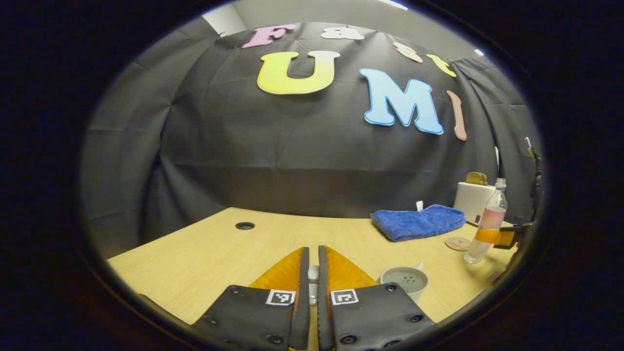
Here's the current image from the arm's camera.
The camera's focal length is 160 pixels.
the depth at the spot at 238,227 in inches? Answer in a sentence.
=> I'd estimate 14.7 inches.
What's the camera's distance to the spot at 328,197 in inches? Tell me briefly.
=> 20.8 inches from the camera.
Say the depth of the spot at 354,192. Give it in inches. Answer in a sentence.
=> That's 20.5 inches.
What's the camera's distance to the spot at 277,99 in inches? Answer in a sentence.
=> The depth is 19.6 inches.
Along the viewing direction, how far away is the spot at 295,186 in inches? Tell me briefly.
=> Maybe 20.7 inches.
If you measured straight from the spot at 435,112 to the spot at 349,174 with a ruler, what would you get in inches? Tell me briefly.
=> Straight line: 20.7 inches.
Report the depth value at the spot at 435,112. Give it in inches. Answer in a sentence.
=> That's 18.2 inches.
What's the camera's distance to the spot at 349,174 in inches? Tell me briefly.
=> About 20.3 inches from the camera.
